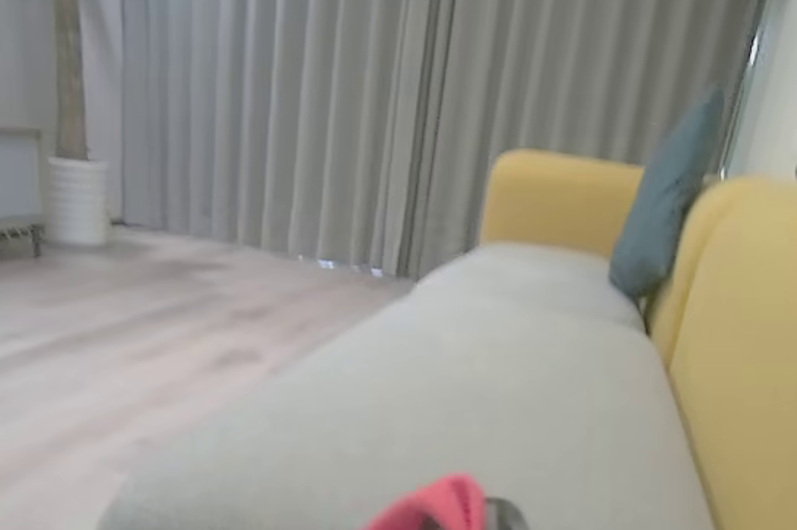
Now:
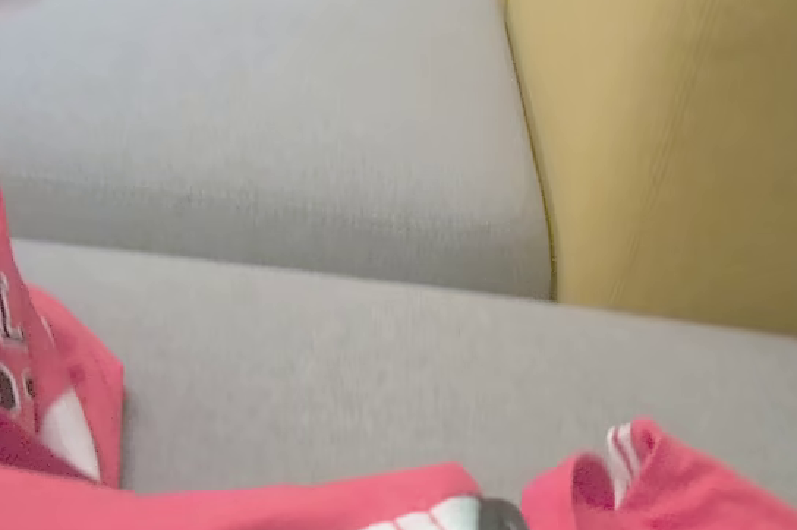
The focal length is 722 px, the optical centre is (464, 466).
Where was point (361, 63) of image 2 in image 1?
[564, 447]
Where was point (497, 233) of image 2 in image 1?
out of view
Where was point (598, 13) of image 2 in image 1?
out of view
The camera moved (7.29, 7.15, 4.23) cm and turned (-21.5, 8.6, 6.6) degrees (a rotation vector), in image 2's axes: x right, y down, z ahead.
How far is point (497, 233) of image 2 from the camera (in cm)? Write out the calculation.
In image 1: out of view, so can't triangulate
Depth by eye ≈ 55.8 cm
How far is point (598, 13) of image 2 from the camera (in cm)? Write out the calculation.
In image 1: out of view, so can't triangulate
Depth by eye ≈ 55.0 cm
